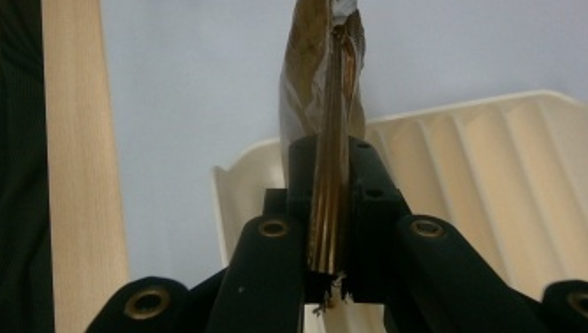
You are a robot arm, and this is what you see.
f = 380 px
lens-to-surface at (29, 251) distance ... 29.3 cm.
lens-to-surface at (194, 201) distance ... 26.4 cm.
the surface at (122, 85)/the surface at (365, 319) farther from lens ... The surface at (122, 85).
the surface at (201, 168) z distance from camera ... 27.0 cm.
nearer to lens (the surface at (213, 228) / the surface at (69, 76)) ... The surface at (213, 228).
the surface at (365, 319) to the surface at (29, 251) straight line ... 25.8 cm.
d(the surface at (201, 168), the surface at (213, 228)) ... 4.3 cm.
